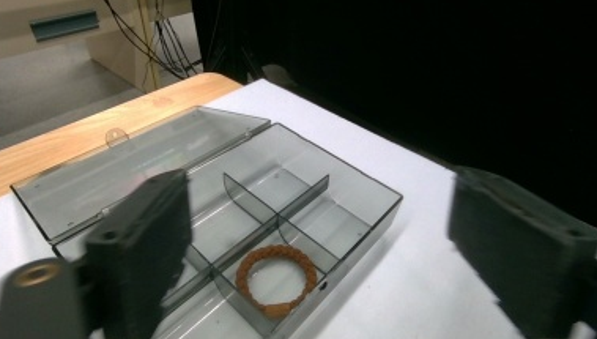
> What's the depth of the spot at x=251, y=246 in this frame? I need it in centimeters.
23.2 cm
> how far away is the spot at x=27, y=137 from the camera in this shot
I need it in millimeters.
1201 mm
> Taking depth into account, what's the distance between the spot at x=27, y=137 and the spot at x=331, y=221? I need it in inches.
54.9 in
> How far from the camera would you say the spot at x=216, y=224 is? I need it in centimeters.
25.5 cm
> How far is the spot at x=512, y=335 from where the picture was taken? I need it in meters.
0.214 m
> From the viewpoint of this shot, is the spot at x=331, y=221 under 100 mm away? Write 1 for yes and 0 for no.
0
